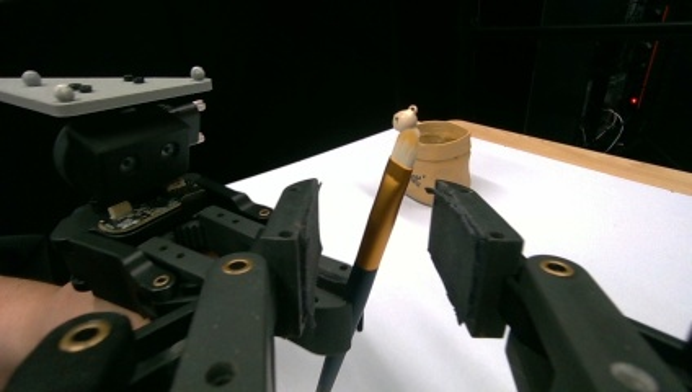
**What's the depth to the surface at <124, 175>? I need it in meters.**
0.137 m

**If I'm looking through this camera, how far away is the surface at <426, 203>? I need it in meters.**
0.404 m

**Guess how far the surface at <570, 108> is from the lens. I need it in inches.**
56.6 in

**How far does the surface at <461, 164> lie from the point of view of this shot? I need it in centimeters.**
38.4 cm

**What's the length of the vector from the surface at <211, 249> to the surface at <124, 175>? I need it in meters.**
0.051 m

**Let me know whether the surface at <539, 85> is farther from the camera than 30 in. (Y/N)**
Y

